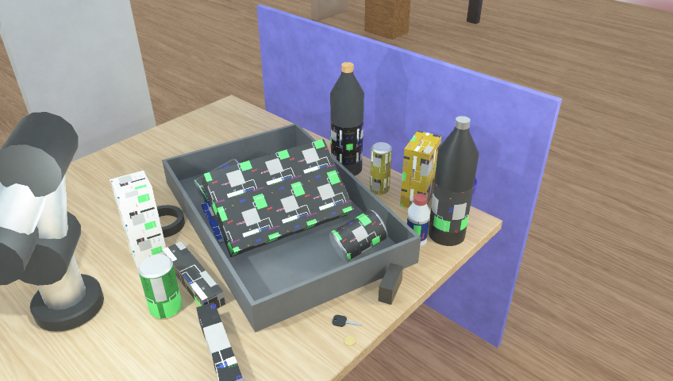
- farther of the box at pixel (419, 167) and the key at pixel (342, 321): The box.
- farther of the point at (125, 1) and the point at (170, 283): The point at (125, 1).
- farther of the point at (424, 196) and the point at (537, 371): The point at (537, 371).
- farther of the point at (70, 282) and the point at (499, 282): The point at (499, 282).
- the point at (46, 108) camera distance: 2.24m.
